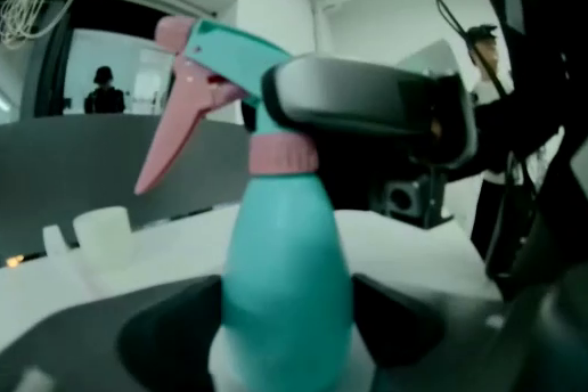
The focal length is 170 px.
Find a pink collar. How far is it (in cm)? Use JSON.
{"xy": [285, 153], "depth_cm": 8.1}
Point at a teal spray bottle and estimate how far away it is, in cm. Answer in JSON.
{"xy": [285, 277], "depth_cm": 5.5}
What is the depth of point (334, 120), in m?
0.071
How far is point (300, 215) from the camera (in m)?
0.080
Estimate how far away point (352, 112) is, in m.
0.068
